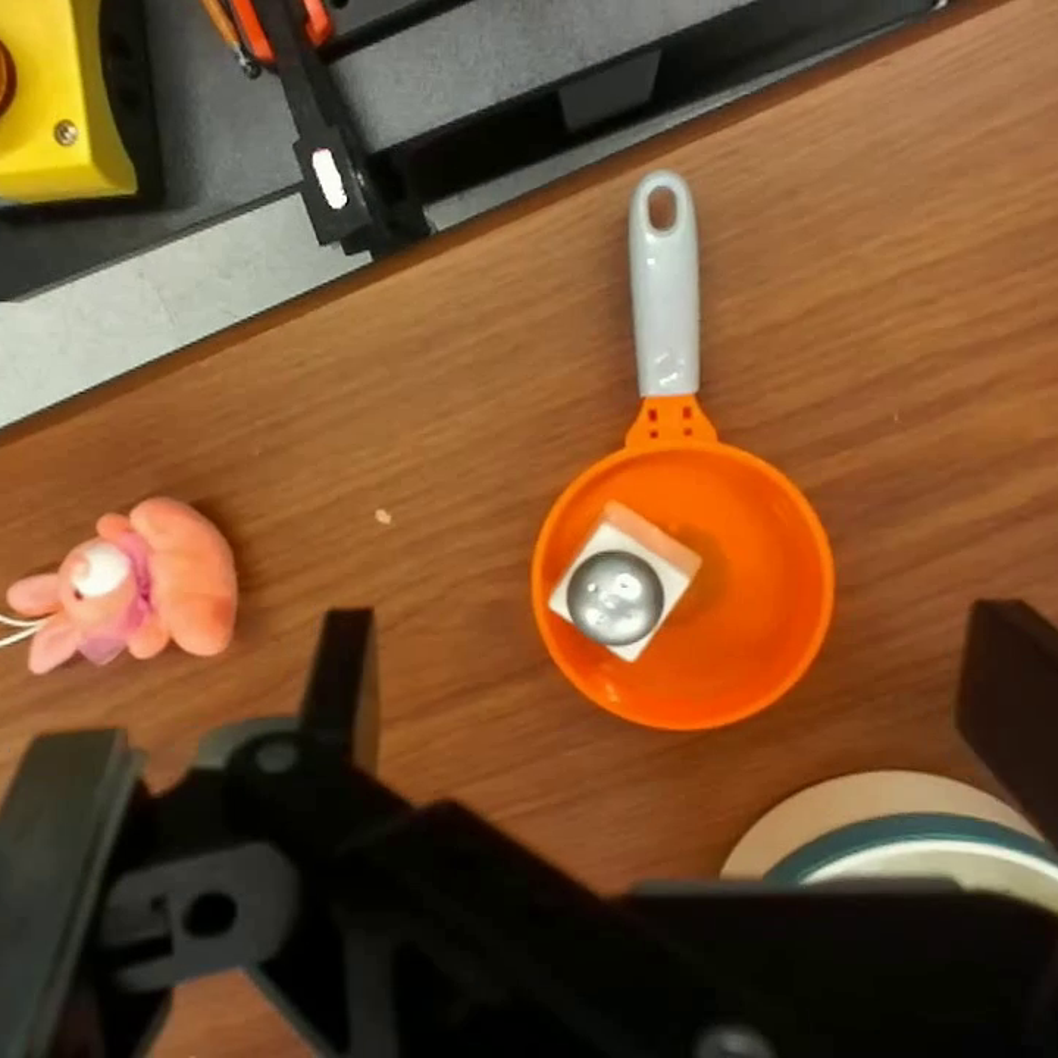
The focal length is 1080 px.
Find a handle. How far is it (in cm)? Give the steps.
Location: (666, 296)
Edges: (661, 171), (668, 395)
Apparent size = √((668 − 661)² + (395 − 171)²) = 224 px
True size ≈ 6.3 cm
Depth = focal length × true size ÷ apparent size = 1080 × 6.3 ÷ 224 = 30.4 cm
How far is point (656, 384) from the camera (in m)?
0.32
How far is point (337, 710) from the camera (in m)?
0.13
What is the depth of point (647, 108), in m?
0.89
